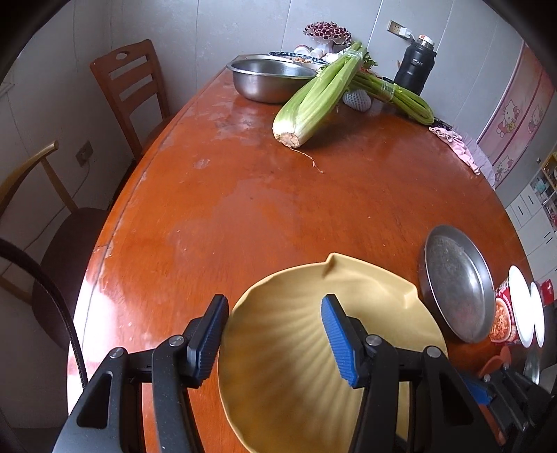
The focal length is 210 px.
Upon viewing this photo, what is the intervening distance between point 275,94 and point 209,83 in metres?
0.205

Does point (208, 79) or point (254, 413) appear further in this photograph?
point (208, 79)

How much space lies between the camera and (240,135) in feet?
0.815

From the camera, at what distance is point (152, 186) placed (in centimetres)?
18.6

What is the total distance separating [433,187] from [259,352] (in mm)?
339

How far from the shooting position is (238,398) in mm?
92

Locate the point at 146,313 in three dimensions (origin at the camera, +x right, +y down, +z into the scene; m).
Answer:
(-0.092, 0.050, 0.126)

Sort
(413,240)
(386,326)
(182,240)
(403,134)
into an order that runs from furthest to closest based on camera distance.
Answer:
(403,134) > (413,240) > (182,240) > (386,326)

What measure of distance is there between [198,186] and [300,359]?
17.3 cm

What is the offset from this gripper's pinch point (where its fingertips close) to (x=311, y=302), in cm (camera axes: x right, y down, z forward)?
(2.4, 0.5, 0.7)

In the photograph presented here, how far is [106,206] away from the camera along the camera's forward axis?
2.814ft

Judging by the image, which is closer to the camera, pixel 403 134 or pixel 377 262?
pixel 377 262

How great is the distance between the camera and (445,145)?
0.416 metres

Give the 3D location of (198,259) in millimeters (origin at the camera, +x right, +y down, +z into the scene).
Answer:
(-59, 12, 155)

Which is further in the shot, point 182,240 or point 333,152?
point 333,152

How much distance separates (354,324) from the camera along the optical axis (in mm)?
90

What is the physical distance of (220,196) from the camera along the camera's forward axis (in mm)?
190

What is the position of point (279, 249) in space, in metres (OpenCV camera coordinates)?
(0.002, 0.005, 0.169)

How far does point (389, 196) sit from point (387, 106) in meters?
0.443

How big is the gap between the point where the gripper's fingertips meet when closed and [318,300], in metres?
0.030

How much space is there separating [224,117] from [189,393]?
33.0cm

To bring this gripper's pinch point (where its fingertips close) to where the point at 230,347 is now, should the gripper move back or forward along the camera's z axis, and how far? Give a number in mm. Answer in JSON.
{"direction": "back", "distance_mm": 25}

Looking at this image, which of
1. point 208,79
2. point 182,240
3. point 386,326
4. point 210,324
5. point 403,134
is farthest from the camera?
point 208,79

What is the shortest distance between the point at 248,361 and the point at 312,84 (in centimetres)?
32.5

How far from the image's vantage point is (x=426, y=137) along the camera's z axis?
1.295 ft

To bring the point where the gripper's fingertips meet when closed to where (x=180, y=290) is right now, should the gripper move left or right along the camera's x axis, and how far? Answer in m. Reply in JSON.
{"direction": "left", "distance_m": 0.068}

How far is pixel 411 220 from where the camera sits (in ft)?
0.697
